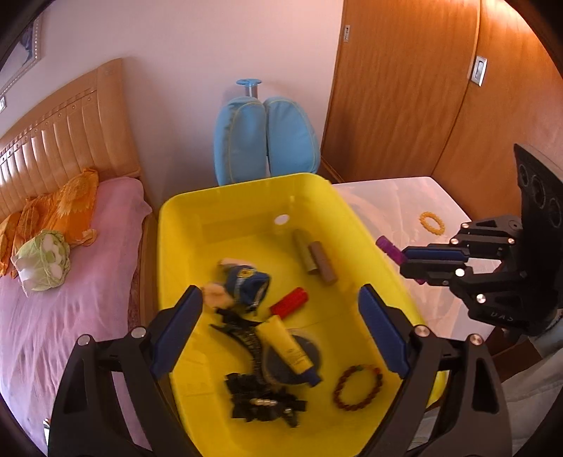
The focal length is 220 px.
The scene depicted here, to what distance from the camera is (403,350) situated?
6.1cm

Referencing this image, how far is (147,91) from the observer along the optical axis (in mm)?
706

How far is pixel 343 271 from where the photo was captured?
0.299 m

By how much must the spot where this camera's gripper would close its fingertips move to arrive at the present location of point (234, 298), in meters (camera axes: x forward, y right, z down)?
(0.131, -0.056, 0.053)

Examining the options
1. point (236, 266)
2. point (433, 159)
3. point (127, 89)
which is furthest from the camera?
point (127, 89)

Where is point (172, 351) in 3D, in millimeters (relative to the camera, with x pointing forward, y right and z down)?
(71, -44, 50)

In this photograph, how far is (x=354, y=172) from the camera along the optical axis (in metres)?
1.048

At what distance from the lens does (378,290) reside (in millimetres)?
228

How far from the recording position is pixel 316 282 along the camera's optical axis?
32.2 centimetres

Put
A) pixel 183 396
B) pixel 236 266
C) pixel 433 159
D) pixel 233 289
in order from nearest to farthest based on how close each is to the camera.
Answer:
pixel 183 396
pixel 233 289
pixel 236 266
pixel 433 159

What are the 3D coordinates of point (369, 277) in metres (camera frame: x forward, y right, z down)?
(0.241, 0.110, 0.058)

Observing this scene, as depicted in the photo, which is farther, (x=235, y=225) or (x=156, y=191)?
(x=156, y=191)

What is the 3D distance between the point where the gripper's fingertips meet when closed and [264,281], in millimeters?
146

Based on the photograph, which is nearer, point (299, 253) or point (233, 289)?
point (233, 289)

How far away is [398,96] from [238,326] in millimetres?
906

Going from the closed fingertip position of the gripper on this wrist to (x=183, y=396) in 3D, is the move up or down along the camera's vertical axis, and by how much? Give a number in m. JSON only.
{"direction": "down", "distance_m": 0.096}

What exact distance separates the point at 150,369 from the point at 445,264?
17.9 centimetres

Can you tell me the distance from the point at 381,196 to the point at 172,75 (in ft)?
3.244

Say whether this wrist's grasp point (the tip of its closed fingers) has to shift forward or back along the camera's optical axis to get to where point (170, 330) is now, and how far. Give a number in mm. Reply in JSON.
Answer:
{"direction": "back", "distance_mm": 57}

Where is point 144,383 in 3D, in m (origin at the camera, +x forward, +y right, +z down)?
(0.043, -0.041, 0.046)

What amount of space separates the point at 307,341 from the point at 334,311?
0.227ft

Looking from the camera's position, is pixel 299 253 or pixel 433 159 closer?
pixel 299 253

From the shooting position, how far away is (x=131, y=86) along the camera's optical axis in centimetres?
64.4

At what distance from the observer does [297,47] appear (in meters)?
0.778

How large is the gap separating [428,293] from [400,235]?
0.465 ft

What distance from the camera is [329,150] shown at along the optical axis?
4.032 ft

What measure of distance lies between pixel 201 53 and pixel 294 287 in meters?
1.017
